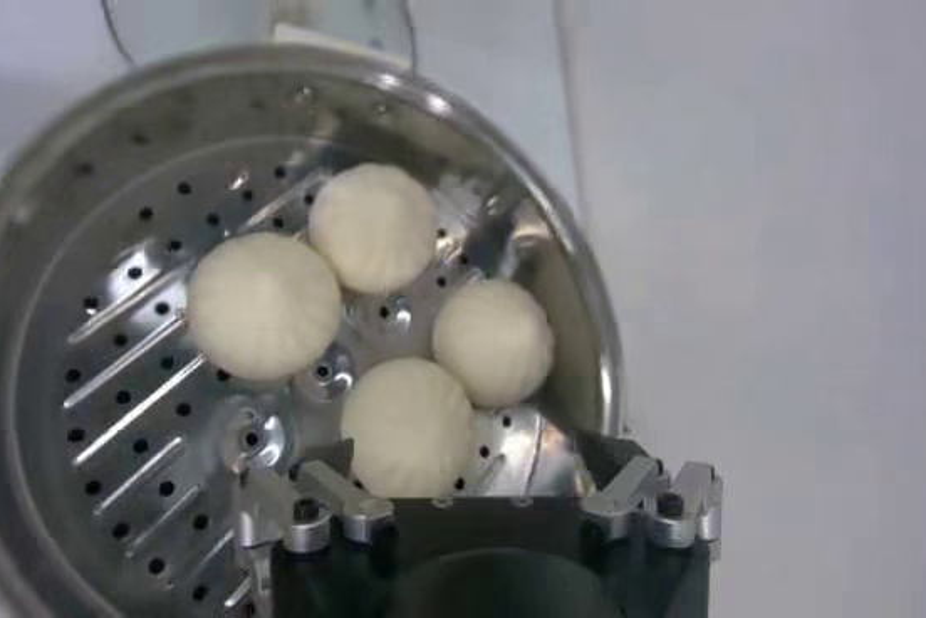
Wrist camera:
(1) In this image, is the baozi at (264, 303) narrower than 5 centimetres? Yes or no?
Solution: no
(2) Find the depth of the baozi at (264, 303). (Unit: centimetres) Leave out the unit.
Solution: 25.8
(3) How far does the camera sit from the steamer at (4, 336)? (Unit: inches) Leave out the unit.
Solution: 9.3
